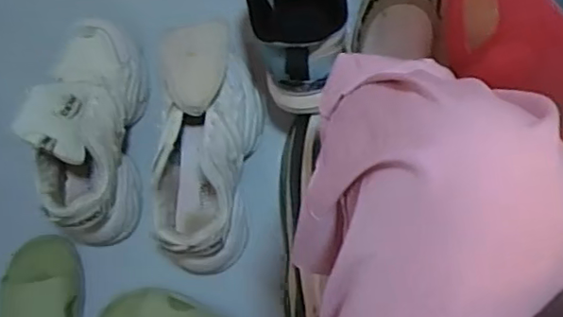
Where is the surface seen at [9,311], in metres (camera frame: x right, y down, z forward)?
(-0.284, 0.160, 0.627)

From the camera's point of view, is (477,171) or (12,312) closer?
(477,171)

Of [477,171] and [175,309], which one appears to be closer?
[477,171]

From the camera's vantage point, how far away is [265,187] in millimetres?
702

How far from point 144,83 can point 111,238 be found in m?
0.182

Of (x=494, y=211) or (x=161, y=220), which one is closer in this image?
(x=494, y=211)

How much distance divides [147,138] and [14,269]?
202 mm

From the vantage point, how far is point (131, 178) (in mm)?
687

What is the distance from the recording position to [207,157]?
612 mm

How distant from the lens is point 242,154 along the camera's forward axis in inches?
25.77

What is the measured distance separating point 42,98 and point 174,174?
0.499 ft

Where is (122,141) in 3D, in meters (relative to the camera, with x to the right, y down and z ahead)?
(-0.178, -0.019, 0.671)

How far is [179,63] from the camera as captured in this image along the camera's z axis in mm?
621

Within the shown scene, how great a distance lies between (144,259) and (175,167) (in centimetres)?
16.7

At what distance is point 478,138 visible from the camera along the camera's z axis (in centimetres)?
23.5

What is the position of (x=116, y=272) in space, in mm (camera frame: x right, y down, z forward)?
(-202, 139, 734)

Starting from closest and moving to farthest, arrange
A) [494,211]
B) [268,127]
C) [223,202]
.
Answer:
[494,211] < [223,202] < [268,127]

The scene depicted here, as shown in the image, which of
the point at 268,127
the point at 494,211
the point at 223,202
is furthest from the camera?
the point at 268,127

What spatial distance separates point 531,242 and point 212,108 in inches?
17.48

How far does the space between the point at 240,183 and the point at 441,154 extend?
44.0 cm

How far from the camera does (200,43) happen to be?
0.638 m

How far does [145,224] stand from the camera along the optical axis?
28.42 inches

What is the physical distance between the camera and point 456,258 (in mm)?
227
